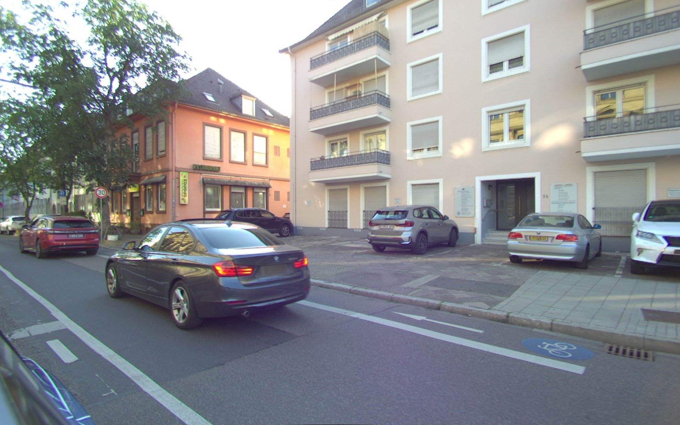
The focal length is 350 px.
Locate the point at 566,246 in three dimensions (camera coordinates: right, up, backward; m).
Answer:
(5.35, -0.78, -8.17)

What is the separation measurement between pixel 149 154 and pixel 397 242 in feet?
66.8

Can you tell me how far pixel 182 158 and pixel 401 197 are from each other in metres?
14.7

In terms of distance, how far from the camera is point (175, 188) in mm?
22495

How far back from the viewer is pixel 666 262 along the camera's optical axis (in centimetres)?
695

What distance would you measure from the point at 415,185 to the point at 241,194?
49.5ft

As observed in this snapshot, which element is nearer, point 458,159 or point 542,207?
point 542,207

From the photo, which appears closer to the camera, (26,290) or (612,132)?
(26,290)

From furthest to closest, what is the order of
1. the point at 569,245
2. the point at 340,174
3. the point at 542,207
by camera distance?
1. the point at 340,174
2. the point at 542,207
3. the point at 569,245

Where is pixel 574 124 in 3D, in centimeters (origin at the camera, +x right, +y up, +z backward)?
(826, 292, -1214)

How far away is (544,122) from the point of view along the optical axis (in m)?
12.8

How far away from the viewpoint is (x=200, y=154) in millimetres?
23774

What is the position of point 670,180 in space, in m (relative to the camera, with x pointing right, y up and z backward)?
(10.06, 0.90, -10.58)

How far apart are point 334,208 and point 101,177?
41.8 feet

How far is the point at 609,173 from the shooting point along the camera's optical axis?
11594 mm

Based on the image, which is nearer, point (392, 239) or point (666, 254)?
point (666, 254)

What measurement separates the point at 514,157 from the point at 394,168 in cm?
528

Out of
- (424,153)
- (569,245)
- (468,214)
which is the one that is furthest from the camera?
(424,153)

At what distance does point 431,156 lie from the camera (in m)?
15.6

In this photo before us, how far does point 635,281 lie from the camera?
6972mm

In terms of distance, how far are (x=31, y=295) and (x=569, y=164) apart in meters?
15.3

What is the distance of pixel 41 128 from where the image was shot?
23.0m

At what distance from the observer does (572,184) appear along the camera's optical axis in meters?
12.2
